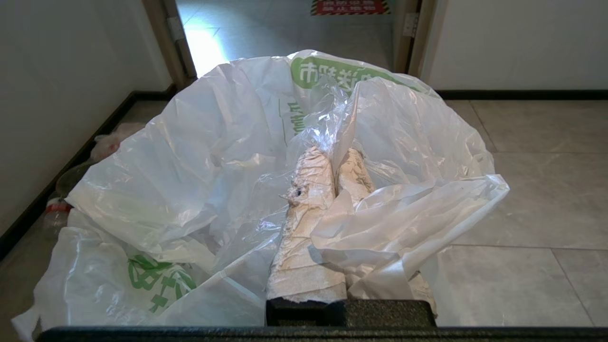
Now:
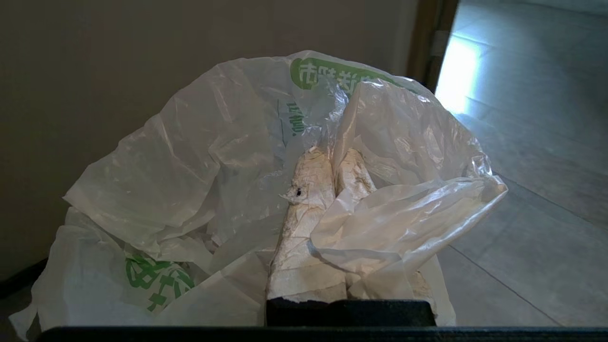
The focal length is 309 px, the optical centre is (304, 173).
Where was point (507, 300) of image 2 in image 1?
[498, 241]
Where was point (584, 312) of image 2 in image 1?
[562, 248]
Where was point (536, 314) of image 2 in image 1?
[523, 251]
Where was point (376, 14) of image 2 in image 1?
out of view
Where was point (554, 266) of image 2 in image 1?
[539, 214]
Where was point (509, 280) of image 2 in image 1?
[501, 226]
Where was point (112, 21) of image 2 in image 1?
out of view
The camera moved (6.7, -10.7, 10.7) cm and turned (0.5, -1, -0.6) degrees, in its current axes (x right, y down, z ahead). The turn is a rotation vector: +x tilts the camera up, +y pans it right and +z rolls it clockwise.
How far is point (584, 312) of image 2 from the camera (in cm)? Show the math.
In image 1: (562, 248)
Lens distortion: small
Corrected for the turn = (562, 248) rotated by (-0.5, 1, 0.6) degrees = (571, 255)
Parallax in y = 255 - 312 = -57 px
Pixels from centre = 255 - 173 = 82 px
Depth = (focal length · move down - pixels from centre · move ahead) / parallax = (309 · (-10.7) - 82 · 10.7) / (-57) = (-3306.3 - 877.4) / (-57) = -4183.7 / (-57) = 73.4 cm
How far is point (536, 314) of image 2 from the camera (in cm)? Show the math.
In image 1: (523, 251)
Lens distortion: small
Corrected for the turn = (523, 251) rotated by (-0.5, 1, 0.6) degrees = (531, 257)
Parallax in y = 257 - 314 = -57 px
Pixels from centre = 257 - 173 = 84 px
Depth = (focal length · move down - pixels from centre · move ahead) / parallax = (309 · (-10.7) - 84 · 10.7) / (-57) = (-3306.3 - 898.8) / (-57) = -4205.1 / (-57) = 73.8 cm
